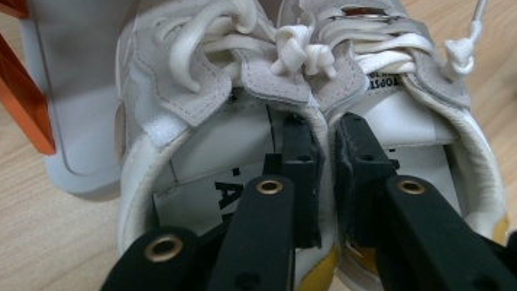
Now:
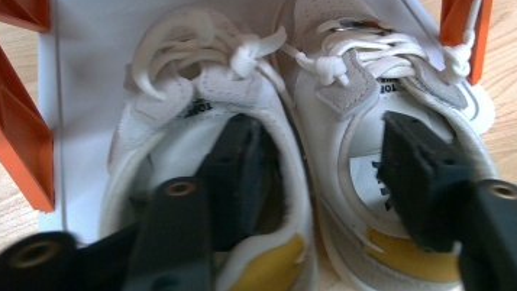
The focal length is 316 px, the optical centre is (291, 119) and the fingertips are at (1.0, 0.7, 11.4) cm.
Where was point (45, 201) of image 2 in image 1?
[48, 147]
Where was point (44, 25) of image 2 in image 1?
[23, 11]
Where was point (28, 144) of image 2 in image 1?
[28, 102]
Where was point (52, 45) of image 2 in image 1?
[33, 29]
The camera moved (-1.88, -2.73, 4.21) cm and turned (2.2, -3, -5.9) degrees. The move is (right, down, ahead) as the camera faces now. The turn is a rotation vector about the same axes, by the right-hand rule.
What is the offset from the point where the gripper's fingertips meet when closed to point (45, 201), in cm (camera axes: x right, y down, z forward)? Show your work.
In image 1: (48, 147)
Lens distortion: small
With the camera's turn undone = (48, 147) rotated by (-2.2, 3, 5.9) degrees = (71, 135)
Disparity in y = 135 − 201 = -66 px
Pixels from centre = 135 − 119 = 16 px
Depth = (focal length × move down − pixels from centre × move ahead) ÷ disparity = (316 × (-2.73) − 16 × 4.21) ÷ (-66) = (-862.68 − 67.36) ÷ (-66) = -930.04 ÷ (-66) = 14.1 cm
Right of the camera ≈ -11.1 cm
Down from the camera ≈ 3.8 cm
From the fingertips = (right, down, depth) − fingertips = (-11.1, 3.8, 14.1) − (1.0, 0.7, 11.4) = (-12.1, 3.1, 2.7) cm
Between the fingers? no
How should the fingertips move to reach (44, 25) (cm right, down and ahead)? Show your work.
In image 1: (23, 11)
Lens distortion: small
With the camera's turn undone = (23, 11) rotated by (-2.2, 3, 5.9) degrees = (65, 4)
Disparity in x = 65 − 44 = 21 px
Pixels from centre = 65 − 291 = -226 px
Depth = (focal length × move right − pixels from centre × move ahead) ÷ disparity = (316 × (-1.88) − (-226) × 4.21) ÷ 21 = (-594.08 − (-951.46)) ÷ 21 = 357.38 ÷ 21 = 17.0 cm
Right of the camera ≈ -13.5 cm
Down from the camera ≈ -5.1 cm
From the fingertips = (right, down, depth) − fingertips = (-13.5, -5.1, 17.0) − (1.0, 0.7, 11.4) = (-14.5, -5.8, 5.6) cm
Between the fingers? no
